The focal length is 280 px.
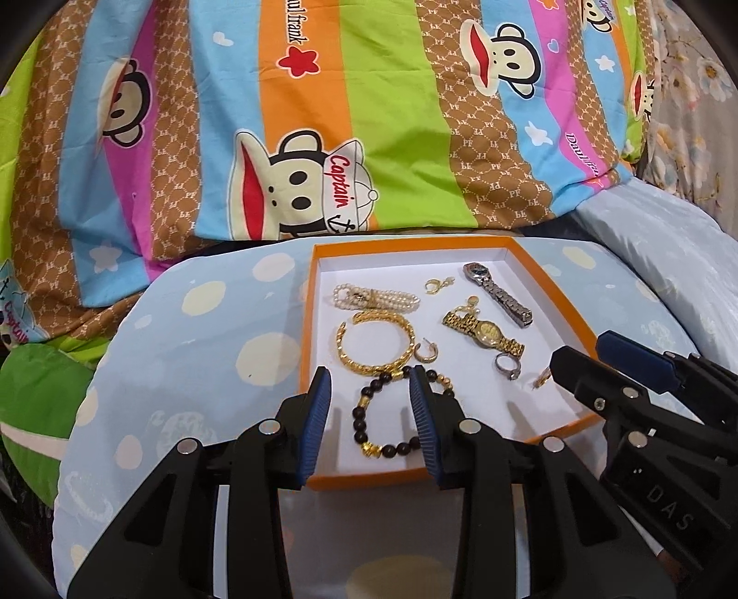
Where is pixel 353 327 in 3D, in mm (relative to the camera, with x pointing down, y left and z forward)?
(22, 12, 220)

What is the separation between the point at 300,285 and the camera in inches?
10.34

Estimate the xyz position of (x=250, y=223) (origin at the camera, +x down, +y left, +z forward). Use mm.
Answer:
(-107, 166, 366)

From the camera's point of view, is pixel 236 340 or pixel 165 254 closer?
pixel 236 340

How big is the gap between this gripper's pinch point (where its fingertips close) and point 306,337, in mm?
65

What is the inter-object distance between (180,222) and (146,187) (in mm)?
128

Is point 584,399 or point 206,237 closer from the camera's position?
point 584,399

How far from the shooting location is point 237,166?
1.130 ft

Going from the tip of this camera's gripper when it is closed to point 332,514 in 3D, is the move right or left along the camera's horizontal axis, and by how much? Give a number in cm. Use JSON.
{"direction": "left", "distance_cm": 1.9}

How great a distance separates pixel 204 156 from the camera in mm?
342

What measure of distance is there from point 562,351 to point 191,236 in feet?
1.459

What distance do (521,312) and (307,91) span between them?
1.322 ft

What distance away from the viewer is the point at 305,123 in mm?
344

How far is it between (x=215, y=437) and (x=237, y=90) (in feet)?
1.392

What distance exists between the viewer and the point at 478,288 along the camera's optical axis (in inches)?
10.02

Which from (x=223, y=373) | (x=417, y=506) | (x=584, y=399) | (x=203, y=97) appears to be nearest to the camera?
(x=584, y=399)

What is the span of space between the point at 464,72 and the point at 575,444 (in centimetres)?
54.4

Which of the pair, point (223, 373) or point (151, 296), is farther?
point (151, 296)

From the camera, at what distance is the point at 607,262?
0.946 ft

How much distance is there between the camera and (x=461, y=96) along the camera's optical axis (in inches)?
14.86

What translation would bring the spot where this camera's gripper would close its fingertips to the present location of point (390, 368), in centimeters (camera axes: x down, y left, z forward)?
(1.2, -1.5, 5.5)

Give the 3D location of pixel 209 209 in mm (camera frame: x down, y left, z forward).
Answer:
(-132, 234, 356)

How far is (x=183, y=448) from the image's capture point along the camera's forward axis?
0.205 ft

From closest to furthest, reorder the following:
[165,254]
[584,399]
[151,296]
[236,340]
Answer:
[584,399] < [236,340] < [151,296] < [165,254]

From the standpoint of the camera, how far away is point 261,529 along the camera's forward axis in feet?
0.136

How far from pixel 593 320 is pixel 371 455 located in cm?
23.8

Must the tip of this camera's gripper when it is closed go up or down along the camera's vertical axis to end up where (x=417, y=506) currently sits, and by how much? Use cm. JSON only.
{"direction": "down", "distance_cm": 7.5}
